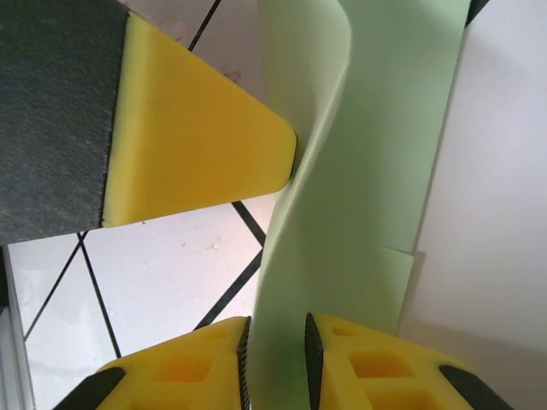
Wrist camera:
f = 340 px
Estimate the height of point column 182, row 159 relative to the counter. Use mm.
Roughly 54 mm
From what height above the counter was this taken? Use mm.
Roughly 91 mm
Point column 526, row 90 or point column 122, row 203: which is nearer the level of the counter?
Point column 526, row 90
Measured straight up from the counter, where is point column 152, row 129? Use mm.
Roughly 60 mm
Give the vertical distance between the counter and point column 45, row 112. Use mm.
Roughly 72 mm
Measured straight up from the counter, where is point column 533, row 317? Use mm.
Roughly 0 mm
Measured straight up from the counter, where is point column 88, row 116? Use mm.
Roughly 68 mm
